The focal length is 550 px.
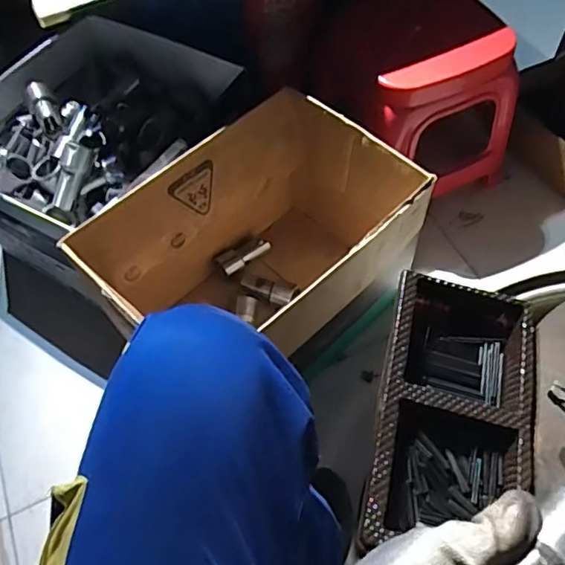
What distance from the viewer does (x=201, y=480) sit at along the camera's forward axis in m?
0.331

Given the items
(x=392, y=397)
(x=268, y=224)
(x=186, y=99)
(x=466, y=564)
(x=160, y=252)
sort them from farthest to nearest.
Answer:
(x=268, y=224)
(x=186, y=99)
(x=160, y=252)
(x=392, y=397)
(x=466, y=564)

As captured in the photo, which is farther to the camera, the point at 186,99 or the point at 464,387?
the point at 186,99

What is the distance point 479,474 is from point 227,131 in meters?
0.492

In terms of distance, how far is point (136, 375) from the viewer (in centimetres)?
34.9

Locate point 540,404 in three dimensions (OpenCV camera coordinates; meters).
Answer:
(0.208, 0.099, 0.441)

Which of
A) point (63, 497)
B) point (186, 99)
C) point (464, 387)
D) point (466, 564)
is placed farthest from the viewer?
point (186, 99)

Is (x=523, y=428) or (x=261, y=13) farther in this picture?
(x=261, y=13)

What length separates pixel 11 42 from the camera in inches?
37.55

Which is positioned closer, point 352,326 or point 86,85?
point 352,326

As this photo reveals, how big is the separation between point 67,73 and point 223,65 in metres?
0.239

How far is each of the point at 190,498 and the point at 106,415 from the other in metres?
0.076

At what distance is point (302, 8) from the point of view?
797 millimetres

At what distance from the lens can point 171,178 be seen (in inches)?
26.77

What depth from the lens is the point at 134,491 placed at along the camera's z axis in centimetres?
33.0

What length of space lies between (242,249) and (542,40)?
0.755 metres

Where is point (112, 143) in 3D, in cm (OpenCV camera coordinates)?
(-24.4, -19.9, 78.5)

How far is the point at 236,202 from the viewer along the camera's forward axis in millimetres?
783

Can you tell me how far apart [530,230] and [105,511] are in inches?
33.17

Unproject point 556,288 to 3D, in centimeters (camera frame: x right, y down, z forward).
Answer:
(24.9, 0.5, 49.7)

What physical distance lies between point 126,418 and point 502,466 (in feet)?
0.932

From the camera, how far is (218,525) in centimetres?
32.2

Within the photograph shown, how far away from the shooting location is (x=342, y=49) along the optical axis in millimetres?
825
